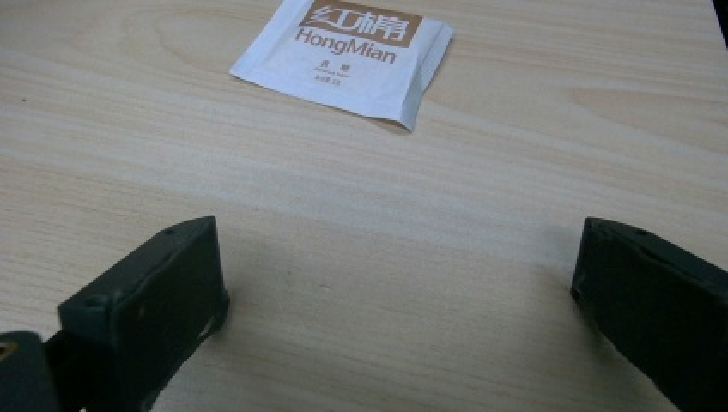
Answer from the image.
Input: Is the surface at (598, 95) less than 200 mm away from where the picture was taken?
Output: Yes.
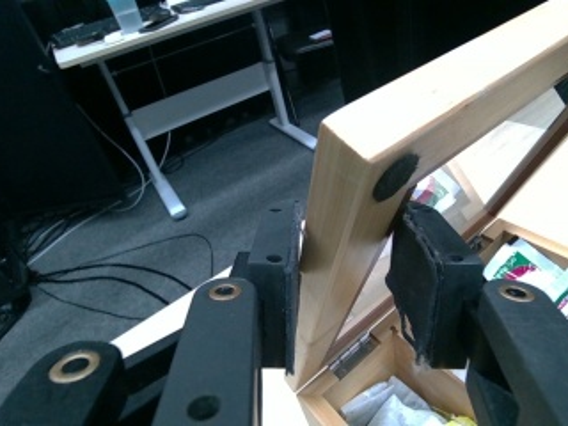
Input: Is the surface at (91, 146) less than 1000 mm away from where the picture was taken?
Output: No.
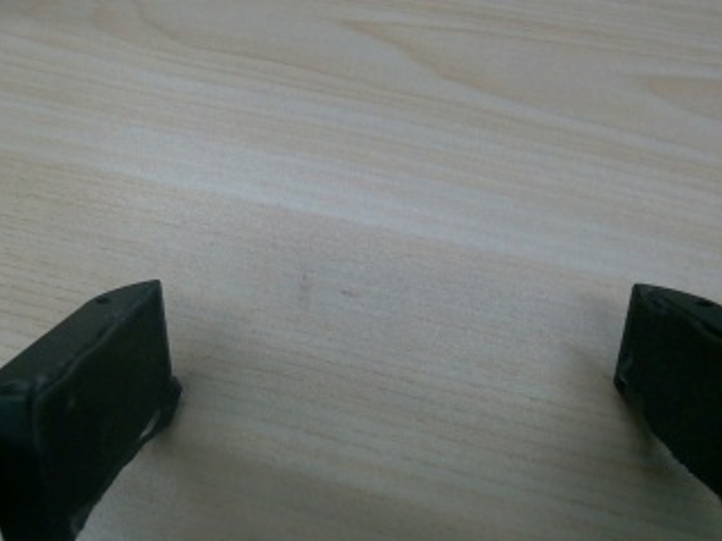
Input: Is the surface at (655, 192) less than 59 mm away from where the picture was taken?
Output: No.
